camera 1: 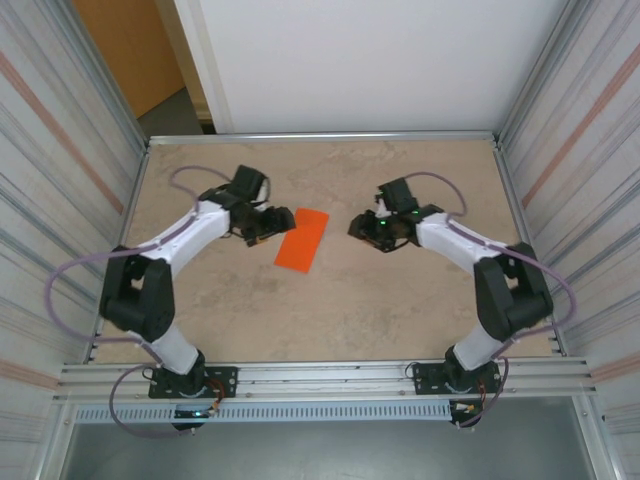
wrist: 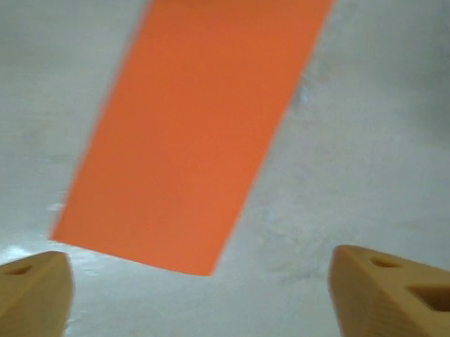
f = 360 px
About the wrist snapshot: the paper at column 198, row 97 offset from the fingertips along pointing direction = 0.112 metres.
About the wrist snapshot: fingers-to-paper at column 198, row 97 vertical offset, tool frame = Up 0.004 metres.
